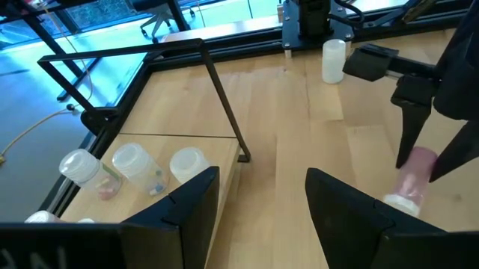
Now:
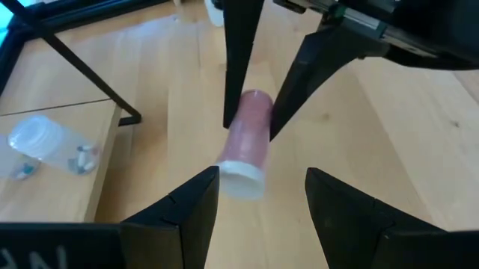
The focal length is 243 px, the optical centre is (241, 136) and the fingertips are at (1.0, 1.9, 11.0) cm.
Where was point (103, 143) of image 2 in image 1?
[225, 179]
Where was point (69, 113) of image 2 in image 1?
[196, 143]
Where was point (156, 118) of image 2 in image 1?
[264, 160]
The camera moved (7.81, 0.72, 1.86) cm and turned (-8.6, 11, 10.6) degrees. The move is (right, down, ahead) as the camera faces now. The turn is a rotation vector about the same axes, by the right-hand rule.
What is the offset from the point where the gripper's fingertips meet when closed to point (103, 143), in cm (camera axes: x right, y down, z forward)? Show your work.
Match in image 1: (225, 179)
Lens distortion: small
Without the rotation = (225, 179) rotated by (8.6, -11, -10.6) degrees = (183, 149)
Parallax in x = 183 - 103 = 80 px
Pixels from centre = 183 - 241 = -58 px
Depth = (focal length × move right - pixels from centre × move ahead) / parallax = (243 × 7.81 - (-58) × 1.86) / 80 = (1897.83 - (-107.88)) / 80 = 2005.71 / 80 = 25.1 cm
Right of the camera = (x - centre x) × depth / focal length = (103 - 241) × 25.1 / 243 = -14.3 cm
Down from the camera = (y - centre y) × depth / focal length = (143 - 136) × 25.1 / 243 = 0.7 cm
Offset = (right, down, depth) - fingertips = (-14.3, 0.7, 25.1) - (1.0, 1.9, 11.0) = (-15.3, -1.2, 14.1) cm
Between the fingers? no
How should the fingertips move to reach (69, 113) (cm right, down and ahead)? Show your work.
Match in image 1: (196, 143)
Lens distortion: small
Without the rotation = (196, 143) rotated by (8.6, -11, -10.6) degrees = (144, 119)
Parallax in x = 144 - 69 = 75 px
Pixels from centre = 144 - 241 = -97 px
Depth = (focal length × move right - pixels from centre × move ahead) / parallax = (243 × 7.81 - (-97) × 1.86) / 75 = (1897.83 - (-180.42)) / 75 = 2078.25 / 75 = 27.7 cm
Right of the camera ≈ -19.9 cm
Down from the camera ≈ -2.7 cm
Offset = (right, down, depth) - fingertips = (-19.9, -2.7, 27.7) - (1.0, 1.9, 11.0) = (-20.9, -4.6, 16.7) cm
Between the fingers? no
